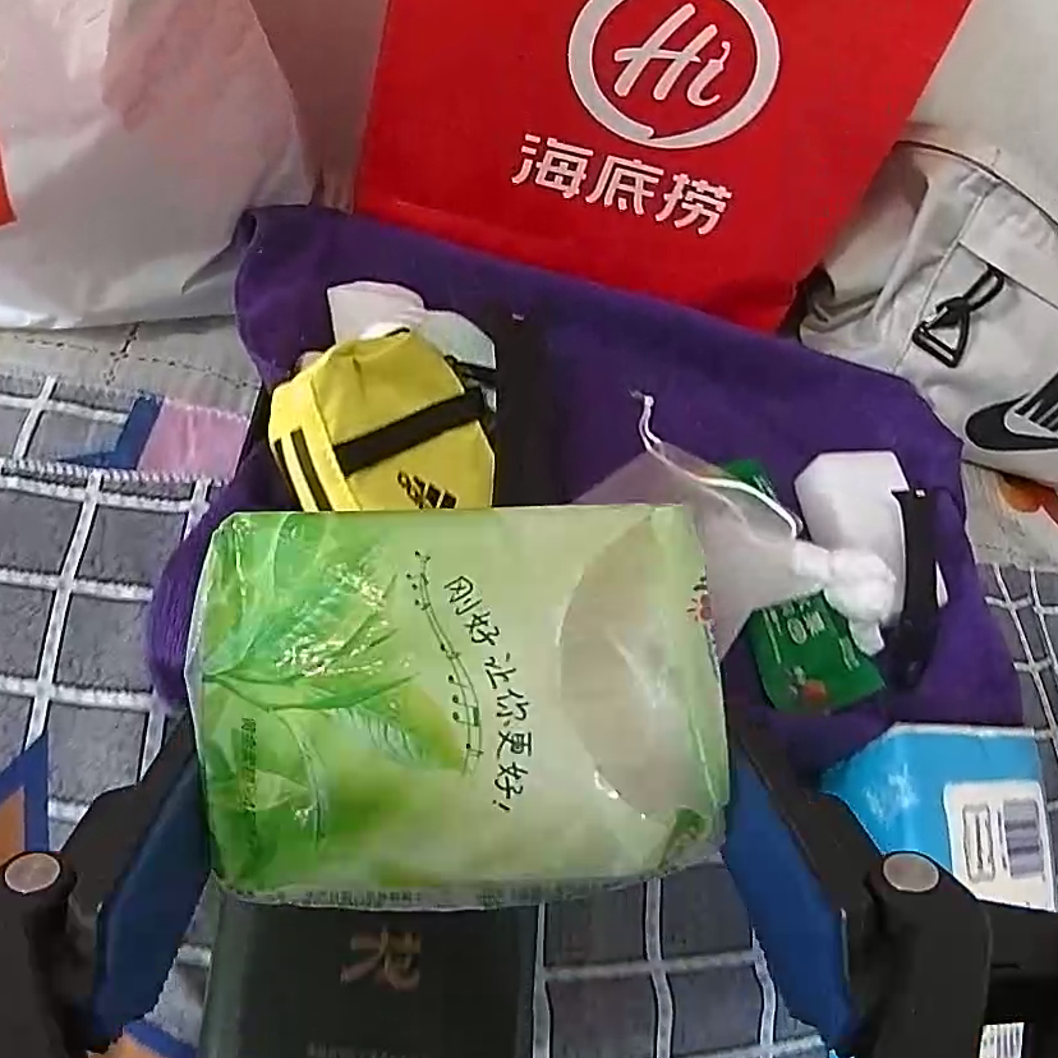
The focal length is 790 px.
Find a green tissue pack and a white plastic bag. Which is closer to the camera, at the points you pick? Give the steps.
Green tissue pack: pixel (450, 711), depth ≈ 10.0 cm
White plastic bag: pixel (23, 93), depth ≈ 18.9 cm
Depths: 10.0 < 18.9
Answer: green tissue pack
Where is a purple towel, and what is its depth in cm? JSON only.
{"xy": [734, 394], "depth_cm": 38.1}
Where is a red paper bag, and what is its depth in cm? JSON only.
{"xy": [676, 13], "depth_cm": 25.0}
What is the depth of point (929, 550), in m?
0.308
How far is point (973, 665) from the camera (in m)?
0.301
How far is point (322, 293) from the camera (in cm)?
32.0
